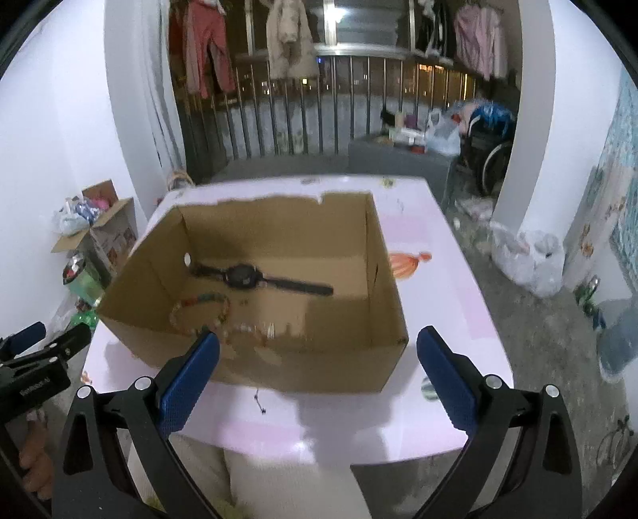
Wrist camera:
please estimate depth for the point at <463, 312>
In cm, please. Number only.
29.2
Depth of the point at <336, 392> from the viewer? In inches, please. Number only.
8.8
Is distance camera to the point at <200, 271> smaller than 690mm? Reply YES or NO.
YES
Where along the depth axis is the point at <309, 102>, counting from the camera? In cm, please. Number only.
193.4
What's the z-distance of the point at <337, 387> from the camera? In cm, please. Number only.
21.5
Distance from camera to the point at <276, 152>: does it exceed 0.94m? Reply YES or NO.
YES
